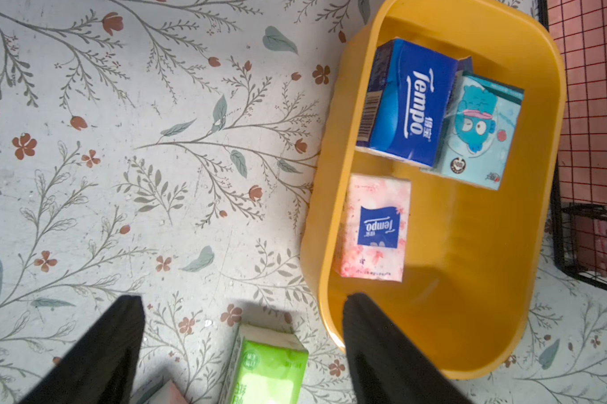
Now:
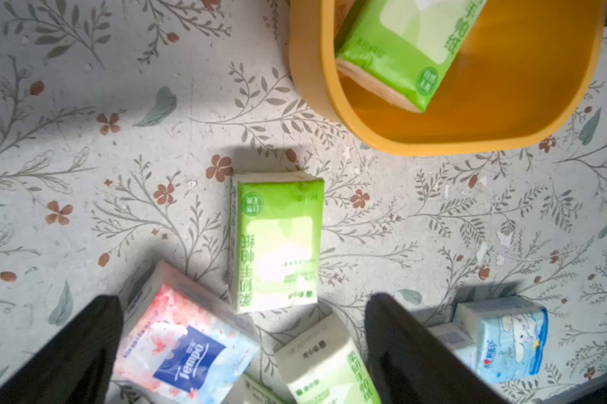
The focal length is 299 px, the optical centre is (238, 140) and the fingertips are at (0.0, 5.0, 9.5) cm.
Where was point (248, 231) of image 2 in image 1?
[243, 381]
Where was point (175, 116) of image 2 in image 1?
[210, 268]
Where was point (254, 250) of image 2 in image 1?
[244, 398]
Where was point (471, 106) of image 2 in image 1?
[433, 321]
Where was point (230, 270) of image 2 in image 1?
[220, 403]
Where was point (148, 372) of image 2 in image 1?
out of view
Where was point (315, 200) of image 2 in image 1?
[299, 368]
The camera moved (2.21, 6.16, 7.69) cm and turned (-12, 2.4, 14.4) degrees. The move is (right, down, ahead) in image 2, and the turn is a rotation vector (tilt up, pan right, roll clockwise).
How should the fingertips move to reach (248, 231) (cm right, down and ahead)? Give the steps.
In image 1: (243, 381)
Lens distortion: small, but non-square pixels can throw off triangulation
Depth ≈ 16.4 cm
Right of the camera ≈ 0.6 cm
Down from the camera ≈ 4.7 cm
From the fingertips = (right, down, depth) - fingertips = (0.6, 4.7, 16.4) - (0.0, 5.0, 9.5) = (0.6, -0.3, 6.9) cm
Would the fingertips close on that exact spot? no
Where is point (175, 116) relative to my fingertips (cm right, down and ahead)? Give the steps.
In image 1: (210, 268)
Lens distortion: small, but non-square pixels can throw off triangulation
Depth ≈ 17.4 cm
Right of the camera = (x - centre x) * depth / focal length = (175 - 238) * 17.4 / 299 = -3.7 cm
Down from the camera = (y - centre y) * depth / focal length = (116 - 140) * 17.4 / 299 = -1.4 cm
From the fingertips = (right, down, depth) - fingertips = (-3.7, -1.4, 17.4) - (0.0, 5.0, 9.5) = (-3.7, -6.4, 7.9) cm
Would the fingertips close on that exact spot? no
